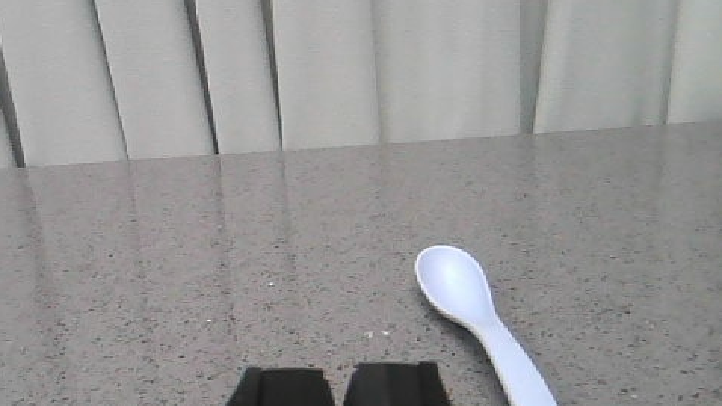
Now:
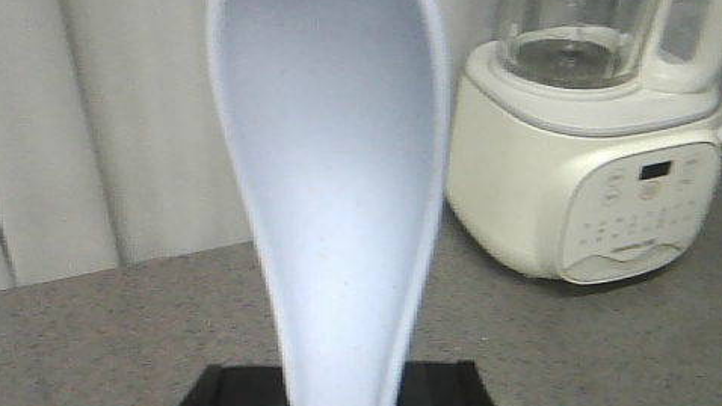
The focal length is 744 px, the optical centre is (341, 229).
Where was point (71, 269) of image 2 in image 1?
[333, 144]
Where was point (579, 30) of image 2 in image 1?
out of view
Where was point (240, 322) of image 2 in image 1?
[509, 177]
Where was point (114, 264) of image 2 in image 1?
[374, 146]
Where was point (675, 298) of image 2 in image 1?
out of view
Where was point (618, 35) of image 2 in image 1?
out of view
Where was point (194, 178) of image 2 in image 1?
[464, 53]
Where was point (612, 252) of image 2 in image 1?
out of view
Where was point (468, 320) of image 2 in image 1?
out of view
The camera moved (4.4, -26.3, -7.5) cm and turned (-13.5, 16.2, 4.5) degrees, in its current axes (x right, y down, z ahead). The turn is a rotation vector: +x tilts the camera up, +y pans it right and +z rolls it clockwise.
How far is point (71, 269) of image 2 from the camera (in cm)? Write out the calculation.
Same point in image 1: (333, 144)
Lens distortion: small
Corrected for the turn = (333, 144) rotated by (13.5, -16.2, -4.5) degrees = (93, -42)
Disparity in y = -42 − 269 = -311 px
Pixels from centre = -42 − 229 = -271 px
Depth = (focal length × move down − pixels from centre × move ahead) / disparity = (744 × (-26.3) − (-271) × (-7.5)) / (-311) = (-19567.2 − 2032.5) / (-311) = -21599.7 / (-311) = 69.5 cm
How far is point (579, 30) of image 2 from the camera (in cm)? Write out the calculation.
Same point in image 1: out of view, so can't triangulate
Depth by eye ≈ 62.0 cm
